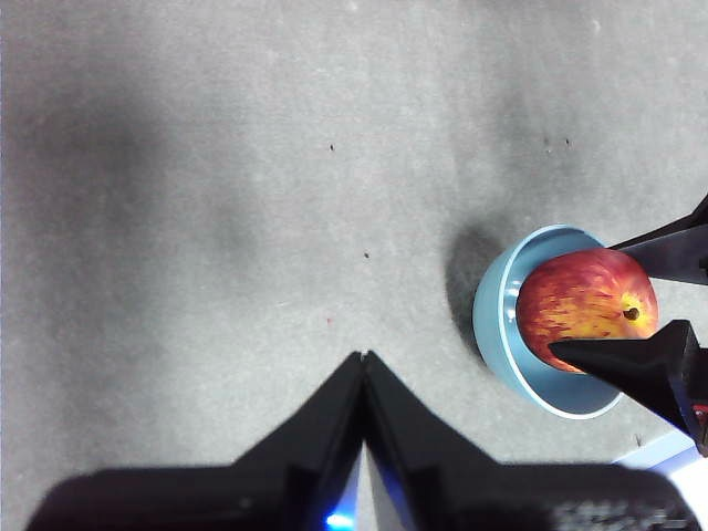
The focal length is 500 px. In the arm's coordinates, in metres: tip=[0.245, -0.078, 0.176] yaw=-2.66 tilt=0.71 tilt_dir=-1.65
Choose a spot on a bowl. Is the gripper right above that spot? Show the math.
Bowl: at (571, 395)
Going straight down, the gripper lands at: (235, 387)
Gap right in the picture: about 0.211 m
Gap up in the picture: about -0.006 m
Picture right, in the arm's axes = (cos(yaw), sin(yaw)) = (cos(-2.66), sin(-2.66)) = (-0.886, -0.463)
Picture up, in the arm's axes = (-sin(yaw), cos(yaw)) = (0.463, -0.886)
Move = gap right * picture right + gap up * picture up = 0.211 * (-0.886, -0.463) + (-0.006) * (0.463, -0.886) = (-0.190, -0.092) m
Target = tip + move = (0.245, -0.078) + (-0.190, -0.092) = (0.055, -0.170) m
Length of the move = sqrt((-0.190)^2 + (-0.092)^2) = 0.211 m
Lined up (within 0.02 m)? 0.211 >= 0.02, so no
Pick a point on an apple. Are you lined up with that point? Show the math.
Apple: at (589, 292)
Going straight down, the gripper lands at: (235, 387)
Gap right in the picture: about 0.181 m
Gap up in the picture: about 0.051 m
Picture right, in the arm's axes = (cos(yaw), sin(yaw)) = (cos(-2.66), sin(-2.66)) = (-0.886, -0.463)
Picture up, in the arm's axes = (-sin(yaw), cos(yaw)) = (0.463, -0.886)
Move = gap right * picture right + gap up * picture up = 0.181 * (-0.886, -0.463) + 0.051 * (0.463, -0.886) = (-0.137, -0.129) m
Target = tip + move = (0.245, -0.078) + (-0.137, -0.129) = (0.108, -0.207) m
Length of the move = sqrt((-0.137)^2 + (-0.129)^2) = 0.188 m
Lined up (within 0.02 m)? 0.188 >= 0.02, so no
